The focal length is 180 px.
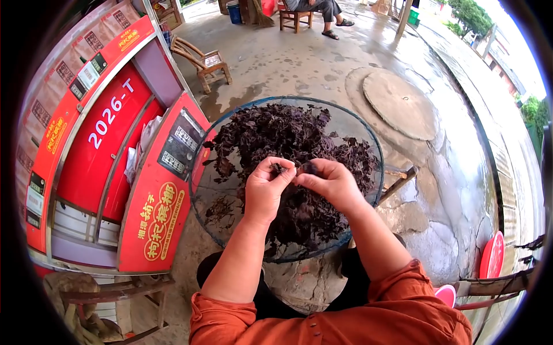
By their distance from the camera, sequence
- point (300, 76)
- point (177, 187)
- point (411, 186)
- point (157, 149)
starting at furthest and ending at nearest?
point (300, 76) > point (411, 186) > point (177, 187) > point (157, 149)

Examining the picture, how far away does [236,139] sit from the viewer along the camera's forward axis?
581 mm

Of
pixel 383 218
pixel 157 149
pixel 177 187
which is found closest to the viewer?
pixel 157 149

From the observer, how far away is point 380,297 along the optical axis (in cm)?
26.4

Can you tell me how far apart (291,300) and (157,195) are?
2.676 ft

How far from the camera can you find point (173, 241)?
0.75 meters

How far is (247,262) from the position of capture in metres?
0.28

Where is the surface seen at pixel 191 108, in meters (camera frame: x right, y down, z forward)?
(-0.507, -0.316, 0.810)

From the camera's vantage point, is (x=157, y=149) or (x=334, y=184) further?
(x=157, y=149)

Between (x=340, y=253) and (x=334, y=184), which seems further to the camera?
(x=340, y=253)

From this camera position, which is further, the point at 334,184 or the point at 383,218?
the point at 383,218

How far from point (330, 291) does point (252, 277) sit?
67.2 cm

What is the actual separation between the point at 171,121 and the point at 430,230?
1.69 meters

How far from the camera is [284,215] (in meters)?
0.44

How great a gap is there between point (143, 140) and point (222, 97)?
744 millimetres

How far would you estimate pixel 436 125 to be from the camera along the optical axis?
120.9 centimetres

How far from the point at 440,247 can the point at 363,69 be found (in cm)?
175.2

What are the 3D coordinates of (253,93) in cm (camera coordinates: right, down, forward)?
(-25.5, -56.8, 126.1)

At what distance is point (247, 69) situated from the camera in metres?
1.42

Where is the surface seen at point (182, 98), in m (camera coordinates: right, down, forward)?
(-0.520, -0.348, 0.729)

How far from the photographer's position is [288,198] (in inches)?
17.80

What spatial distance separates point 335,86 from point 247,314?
1.52m

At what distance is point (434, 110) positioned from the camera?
1328mm
